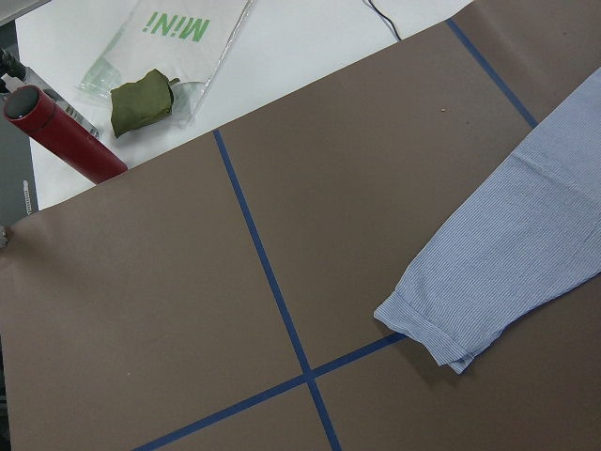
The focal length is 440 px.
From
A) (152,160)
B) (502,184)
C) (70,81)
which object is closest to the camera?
(502,184)

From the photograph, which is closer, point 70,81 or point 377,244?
point 377,244

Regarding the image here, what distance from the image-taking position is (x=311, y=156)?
0.632 m

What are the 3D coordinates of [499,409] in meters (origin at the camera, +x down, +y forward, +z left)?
(0.193, 0.465, -0.211)

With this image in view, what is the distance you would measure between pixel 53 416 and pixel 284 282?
0.347m

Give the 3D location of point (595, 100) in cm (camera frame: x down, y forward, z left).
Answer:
(-16.8, 57.1, -38.8)

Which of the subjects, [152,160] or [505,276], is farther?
[152,160]

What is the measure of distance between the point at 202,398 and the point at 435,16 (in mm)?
762

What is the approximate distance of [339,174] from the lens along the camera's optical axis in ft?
2.006

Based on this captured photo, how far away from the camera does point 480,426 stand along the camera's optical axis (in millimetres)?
462

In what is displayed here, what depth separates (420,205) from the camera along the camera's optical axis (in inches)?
22.43

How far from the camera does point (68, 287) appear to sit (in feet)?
2.082

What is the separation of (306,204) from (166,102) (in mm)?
388

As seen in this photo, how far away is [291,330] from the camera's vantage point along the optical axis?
0.543 meters

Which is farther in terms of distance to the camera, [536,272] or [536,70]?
[536,70]

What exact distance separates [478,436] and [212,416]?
0.300m

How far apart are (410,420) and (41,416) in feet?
1.539

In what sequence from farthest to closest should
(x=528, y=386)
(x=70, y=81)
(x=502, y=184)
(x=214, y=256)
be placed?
(x=70, y=81)
(x=214, y=256)
(x=502, y=184)
(x=528, y=386)

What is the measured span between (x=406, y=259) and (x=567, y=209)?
0.201 m

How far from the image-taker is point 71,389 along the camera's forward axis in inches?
22.58

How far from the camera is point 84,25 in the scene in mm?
1002

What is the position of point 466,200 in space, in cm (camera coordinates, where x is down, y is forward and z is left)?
(-3.5, 55.7, -21.1)

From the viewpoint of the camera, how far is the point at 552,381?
463mm
